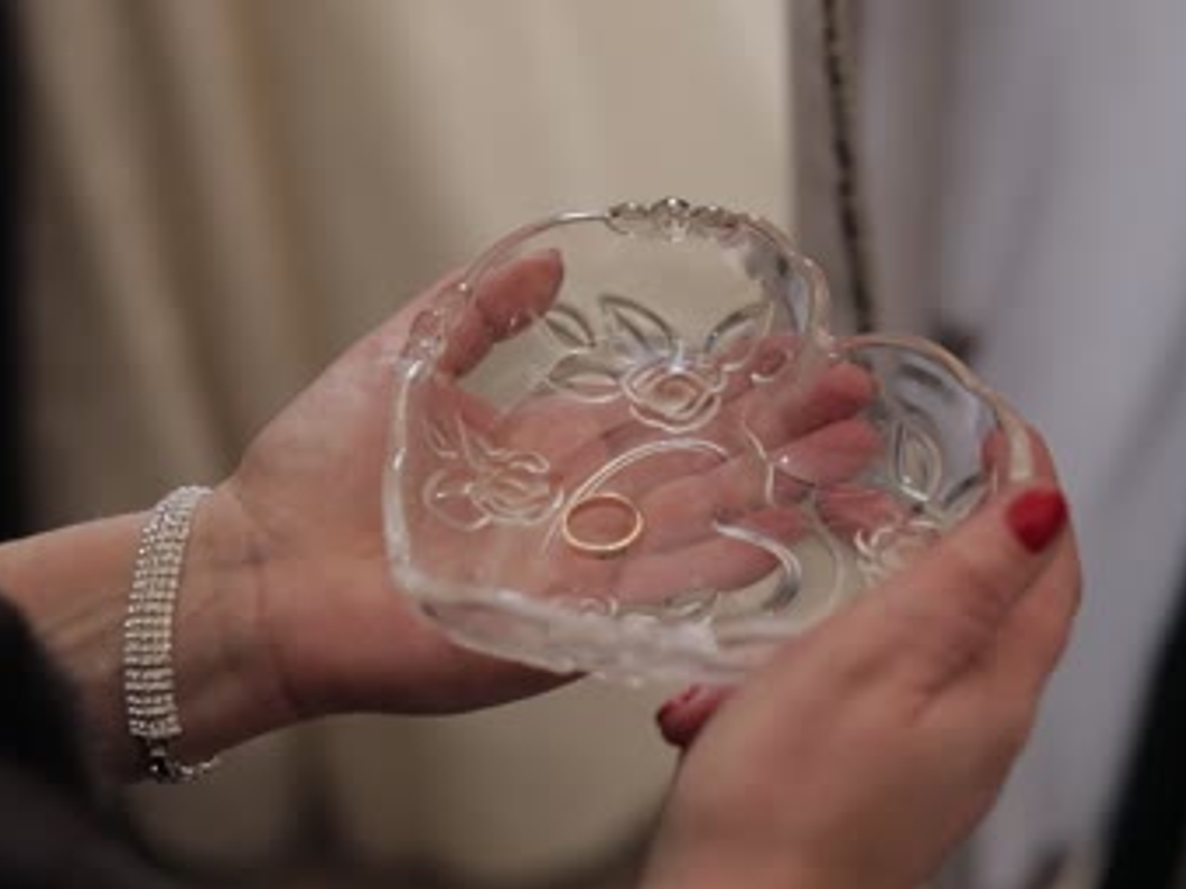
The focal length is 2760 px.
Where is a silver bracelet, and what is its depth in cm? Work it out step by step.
Position in the image: (159, 638)
Edges: (152, 778), (162, 498)
Apparent span = √((162 − 152)² + (778 − 498)²) = 280 px
Real span ≈ 5.9 cm
Depth = focal length × real span ÷ apparent span = 2760 × 5.9 ÷ 280 = 58.2 cm
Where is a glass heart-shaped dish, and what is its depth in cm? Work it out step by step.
Position in the image: (666, 446)
Edges: (393, 460), (1023, 432)
Apparent span = √((1023 − 393)² + (460 − 432)²) = 631 px
Real span ≈ 13.5 cm
Depth = focal length × real span ÷ apparent span = 2760 × 13.5 ÷ 631 = 59.0 cm
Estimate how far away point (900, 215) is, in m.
0.695
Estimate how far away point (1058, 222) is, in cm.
68.0
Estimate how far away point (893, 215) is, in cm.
69.4
